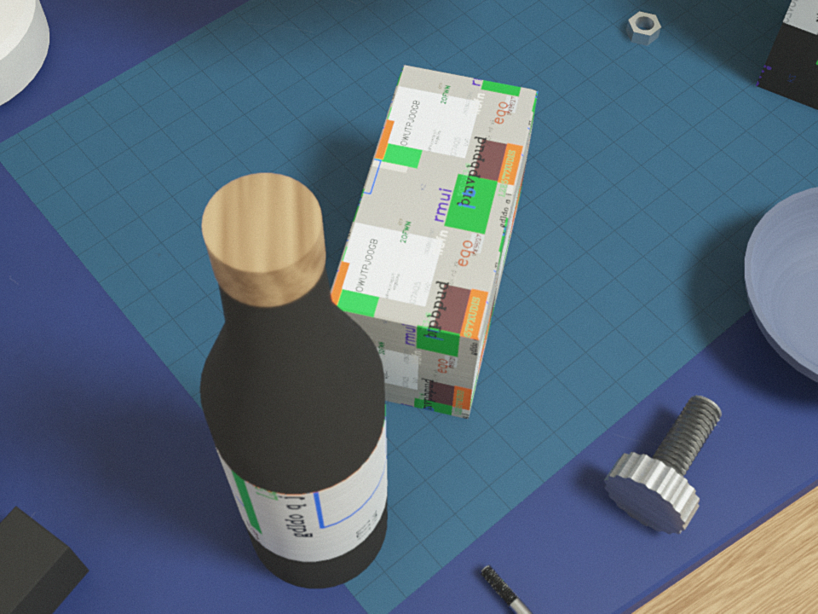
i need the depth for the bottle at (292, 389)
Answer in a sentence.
Seen from the camera, the bottle at (292, 389) lies at a depth of 0.319 m.

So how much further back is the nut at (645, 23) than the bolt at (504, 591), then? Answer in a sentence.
The nut at (645, 23) is farther from the camera than the bolt at (504, 591) by 0.162 m.

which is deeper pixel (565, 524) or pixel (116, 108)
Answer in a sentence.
Between pixel (565, 524) and pixel (116, 108), the more distant from the lens is pixel (116, 108).

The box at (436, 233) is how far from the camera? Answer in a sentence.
The camera is separated from the box at (436, 233) by 0.456 m.

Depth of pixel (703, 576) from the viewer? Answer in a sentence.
Measured from the camera, pixel (703, 576) is 1.402 m away.

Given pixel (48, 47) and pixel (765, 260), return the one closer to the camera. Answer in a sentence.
For pixel (48, 47) versus pixel (765, 260), closer to the camera is pixel (765, 260).

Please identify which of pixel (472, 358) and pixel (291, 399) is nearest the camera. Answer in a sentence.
Of pixel (472, 358) and pixel (291, 399), the lower depth value goes to pixel (291, 399).

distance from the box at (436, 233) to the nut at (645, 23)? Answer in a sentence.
The estimated distance from the nut at (645, 23) to the box at (436, 233) is 0.240 m.

